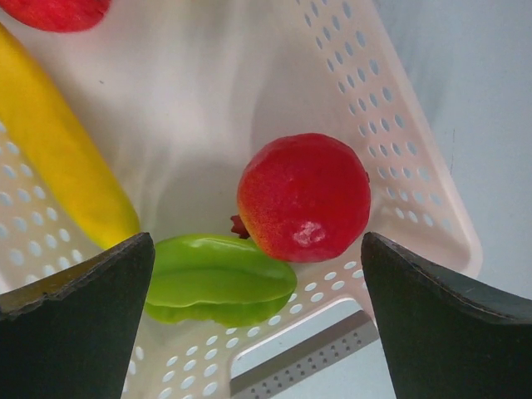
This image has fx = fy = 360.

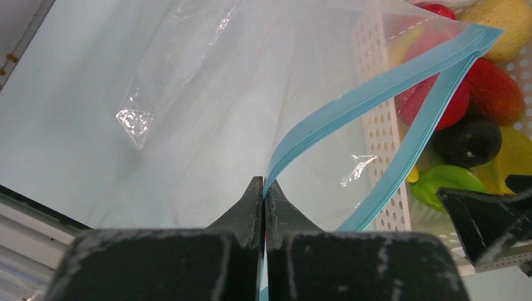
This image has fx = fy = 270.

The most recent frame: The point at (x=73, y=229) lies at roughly 30.4 cm from the camera.
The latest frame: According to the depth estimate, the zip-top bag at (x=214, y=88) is 31.9 cm from the camera.
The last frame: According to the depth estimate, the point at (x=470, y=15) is 29.0 cm from the camera.
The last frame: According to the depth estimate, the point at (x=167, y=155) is 31.3 cm from the camera.
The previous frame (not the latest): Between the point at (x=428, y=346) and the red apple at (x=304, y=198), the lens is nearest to the point at (x=428, y=346).
